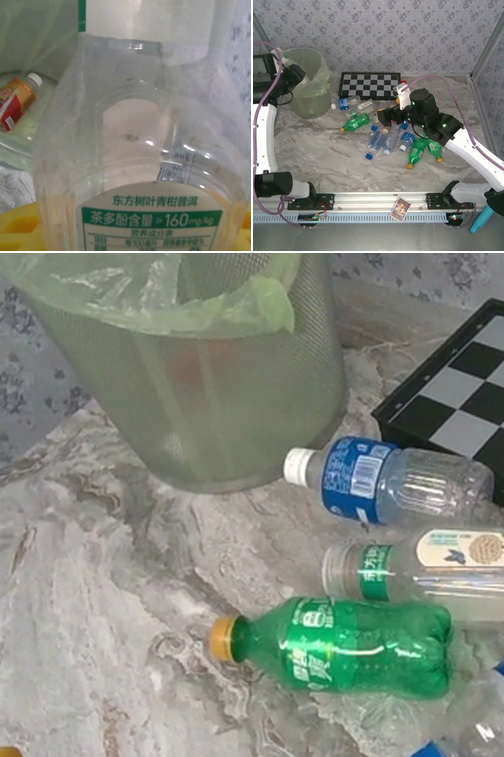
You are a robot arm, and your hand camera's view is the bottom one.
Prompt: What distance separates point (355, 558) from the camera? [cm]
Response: 44.9cm

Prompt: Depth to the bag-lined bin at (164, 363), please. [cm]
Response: 46.6cm

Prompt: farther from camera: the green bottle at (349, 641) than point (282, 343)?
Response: nope

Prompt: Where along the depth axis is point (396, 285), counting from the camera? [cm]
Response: 73.1cm

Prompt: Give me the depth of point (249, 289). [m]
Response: 0.420m

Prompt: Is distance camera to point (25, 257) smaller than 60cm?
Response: yep

